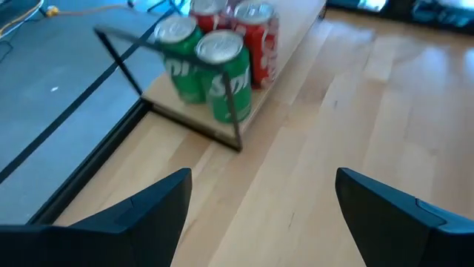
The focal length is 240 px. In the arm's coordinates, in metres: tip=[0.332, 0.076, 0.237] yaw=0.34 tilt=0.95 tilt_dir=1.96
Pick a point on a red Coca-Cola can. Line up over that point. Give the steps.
Red Coca-Cola can: pixel (206, 10)
Where the gripper would land: (260, 255)
Offset right in the picture ≈ -0.061 m
Offset up in the picture ≈ 0.274 m
Picture right, in the arm's axes = (cos(yaw), sin(yaw)) = (cos(0.34), sin(0.34)) = (0.943, 0.333)
Picture up, in the arm's axes = (-sin(yaw), cos(yaw)) = (-0.333, 0.943)
Move = offset right · picture right + offset up · picture up = -0.061 · (0.943, 0.333) + 0.274 · (-0.333, 0.943) = (-0.149, 0.238) m
Target = tip + move = (0.332, 0.076) + (-0.149, 0.238) = (0.183, 0.314) m
Length of the move = √((-0.149)² + 0.238²) = 0.281 m
Lined up before moving (within 0.02 m)? 0.281 ≥ 0.02, so no
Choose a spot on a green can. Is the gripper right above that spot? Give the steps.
Green can: pixel (221, 49)
Where the gripper would land: (260, 255)
Offset right in the picture ≈ -0.038 m
Offset up in the picture ≈ 0.193 m
Picture right, in the arm's axes = (cos(yaw), sin(yaw)) = (cos(0.34), sin(0.34)) = (0.943, 0.333)
Picture up, in the arm's axes = (-sin(yaw), cos(yaw)) = (-0.333, 0.943)
Move = offset right · picture right + offset up · picture up = -0.038 · (0.943, 0.333) + 0.193 · (-0.333, 0.943) = (-0.100, 0.169) m
Target = tip + move = (0.332, 0.076) + (-0.100, 0.169) = (0.232, 0.245) m
Length of the move = √((-0.100)² + 0.169²) = 0.196 m
Lined up (within 0.02 m)? 0.196 ≥ 0.02, so no
